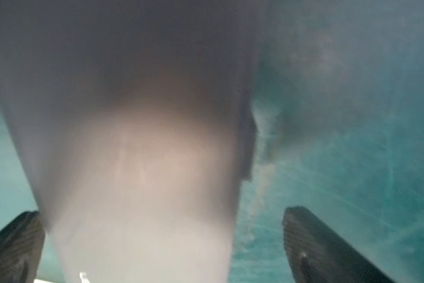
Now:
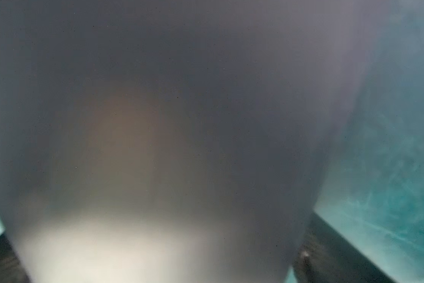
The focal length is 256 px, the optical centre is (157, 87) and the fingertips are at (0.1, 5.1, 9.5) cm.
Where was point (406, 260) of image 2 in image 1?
[357, 224]
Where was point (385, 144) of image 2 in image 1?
[320, 116]
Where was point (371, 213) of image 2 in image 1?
[319, 179]
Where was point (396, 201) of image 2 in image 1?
[338, 167]
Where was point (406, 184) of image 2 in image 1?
[342, 151]
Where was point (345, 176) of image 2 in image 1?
[293, 144]
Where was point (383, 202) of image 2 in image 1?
[327, 168]
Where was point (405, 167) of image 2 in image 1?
[339, 136]
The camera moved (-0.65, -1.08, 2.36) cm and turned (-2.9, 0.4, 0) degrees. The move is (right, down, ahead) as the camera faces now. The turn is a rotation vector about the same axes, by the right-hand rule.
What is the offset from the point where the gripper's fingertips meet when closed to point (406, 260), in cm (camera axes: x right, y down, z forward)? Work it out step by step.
Match in image 1: (357, 224)
Lens distortion: small
Corrected for the turn = (357, 224) rotated by (2.9, -0.4, 0) degrees = (349, 207)
Shift in x = 349 - 406 = -57 px
Pixels from centre = 349 - 157 = 192 px
Depth = (focal length * move right - pixels from centre * move ahead) / shift = (256 * (-0.65) - 192 * 2.36) / (-57) = (-166.4 - 453.12) / (-57) = -619.52 / (-57) = 10.9 cm
Right of the camera: about 10.7 cm
Down from the camera: about 6.9 cm
Offset = (right, down, depth) - fingertips = (10.7, 6.9, 10.9) - (0.1, 5.1, 9.5) = (10.6, 1.8, 1.4) cm
Between the fingers? no
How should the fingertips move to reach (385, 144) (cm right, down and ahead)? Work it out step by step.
Match in image 1: (320, 116)
Lens distortion: small
Corrected for the turn = (320, 116) rotated by (2.9, -0.4, 0) degrees = (317, 103)
Shift in x = 317 - 385 = -68 px
Pixels from centre = 317 - 157 = 160 px
Depth = (focal length * move right - pixels from centre * move ahead) / shift = (256 * (-0.65) - 160 * 2.36) / (-68) = (-166.4 - 377.6) / (-68) = -544 / (-68) = 8.0 cm
Right of the camera = (x - centre x) * depth / focal length = (385 - 157) * 8.0 / 256 = 7.1 cm
Down from the camera = (y - centre y) * depth / focal length = (144 - 87) * 8.0 / 256 = 1.8 cm
Offset = (right, down, depth) - fingertips = (7.1, 1.8, 8.0) - (0.1, 5.1, 9.5) = (7.0, -3.3, -1.5) cm
Between the fingers? no
